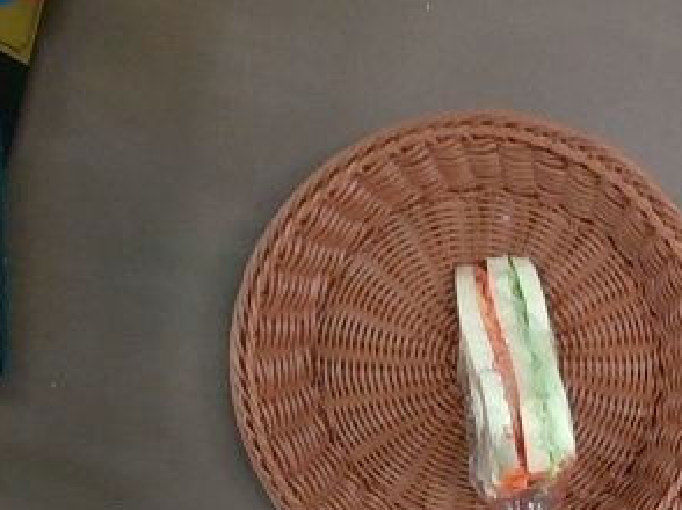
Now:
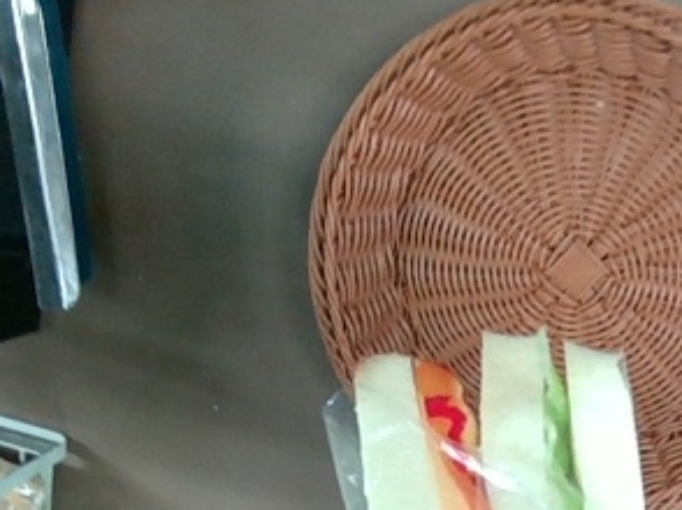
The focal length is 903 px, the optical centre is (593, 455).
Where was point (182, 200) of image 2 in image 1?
[102, 308]
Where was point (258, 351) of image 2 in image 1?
[169, 455]
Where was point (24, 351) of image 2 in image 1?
out of view
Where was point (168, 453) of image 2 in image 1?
out of view
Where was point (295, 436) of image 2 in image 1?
out of view
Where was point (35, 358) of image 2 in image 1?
out of view
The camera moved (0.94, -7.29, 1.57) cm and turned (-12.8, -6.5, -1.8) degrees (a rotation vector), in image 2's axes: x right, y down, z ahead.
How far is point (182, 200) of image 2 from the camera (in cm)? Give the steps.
In image 1: (102, 308)
Lens distortion: small
With the camera's turn undone = (102, 308) rotated by (12.8, 6.5, 1.8) degrees = (209, 89)
Disparity in y = 89 - 200 = -111 px
Pixels from centre = 89 - 455 = -366 px
Depth = (focal length * move down - pixels from centre * move ahead) / disparity = (903 * (-7.29) - (-366) * 1.57) / (-111) = (-6582.87 - (-574.62)) / (-111) = -6008.25 / (-111) = 54.1 cm
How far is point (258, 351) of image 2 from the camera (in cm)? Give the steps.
In image 1: (169, 455)
Lens distortion: small
With the camera's turn undone = (169, 455) rotated by (12.8, 6.5, 1.8) degrees = (283, 243)
Disparity in y = 243 - 351 = -108 px
Pixels from centre = 243 - 455 = -212 px
Depth = (focal length * move down - pixels from centre * move ahead) / disparity = (903 * (-7.29) - (-212) * 1.57) / (-108) = (-6582.87 - (-332.84)) / (-108) = -6250.03 / (-108) = 57.9 cm
